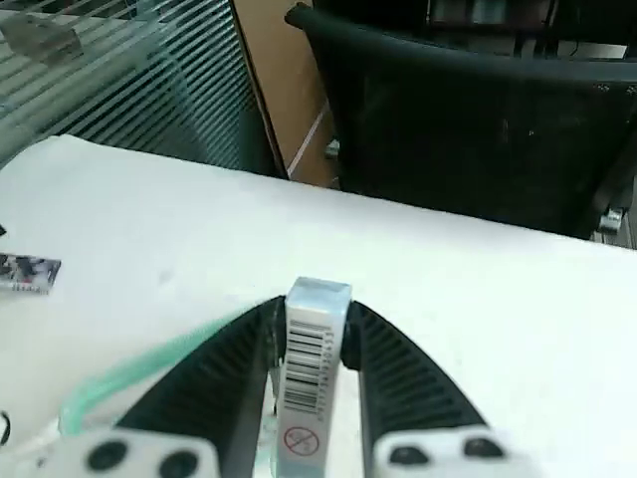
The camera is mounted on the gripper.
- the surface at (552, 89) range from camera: 19 in
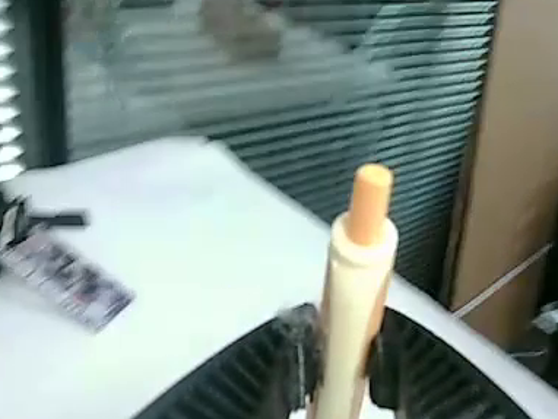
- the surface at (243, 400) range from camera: 4 in
